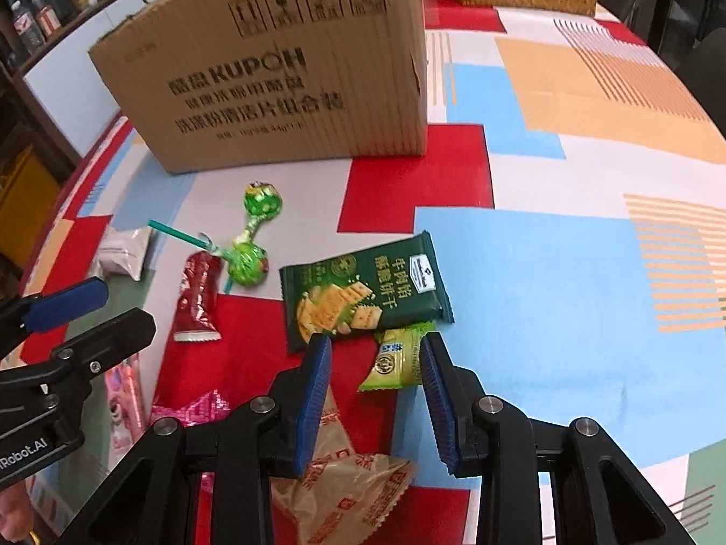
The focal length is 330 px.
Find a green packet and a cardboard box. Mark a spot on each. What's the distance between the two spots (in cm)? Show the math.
Green packet: pixel (386, 286), depth ≈ 16.3 cm
Cardboard box: pixel (288, 53), depth ≈ 15.4 cm
Offset across the image ≈ 13.6 cm
Depth offset = 16.3 - 15.4 = 0.9 cm
Straight-line distance = √(offset across the image² + depth offset²) = √(13.6² + 0.9²) = 13.6 cm
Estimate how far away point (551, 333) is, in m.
0.15
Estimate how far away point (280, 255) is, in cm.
19.8
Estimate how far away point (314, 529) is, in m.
0.09
